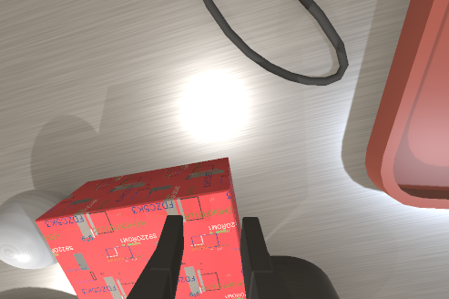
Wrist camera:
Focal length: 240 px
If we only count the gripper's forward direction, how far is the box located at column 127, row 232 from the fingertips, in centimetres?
2.0cm
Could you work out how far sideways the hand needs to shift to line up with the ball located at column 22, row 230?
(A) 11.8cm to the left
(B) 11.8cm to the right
A
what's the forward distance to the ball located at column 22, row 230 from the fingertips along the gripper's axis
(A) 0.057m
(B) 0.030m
B
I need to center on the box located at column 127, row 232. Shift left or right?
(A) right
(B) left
B
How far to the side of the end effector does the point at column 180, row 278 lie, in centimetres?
2.0cm to the left
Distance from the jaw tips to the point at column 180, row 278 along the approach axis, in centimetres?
1.8cm
